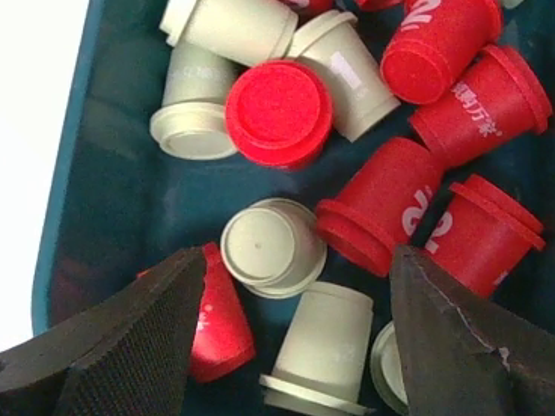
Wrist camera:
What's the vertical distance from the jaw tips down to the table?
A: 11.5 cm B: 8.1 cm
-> B
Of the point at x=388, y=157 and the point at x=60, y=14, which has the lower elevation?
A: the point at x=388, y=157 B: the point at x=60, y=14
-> B
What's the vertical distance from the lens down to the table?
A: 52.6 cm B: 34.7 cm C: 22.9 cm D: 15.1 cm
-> C
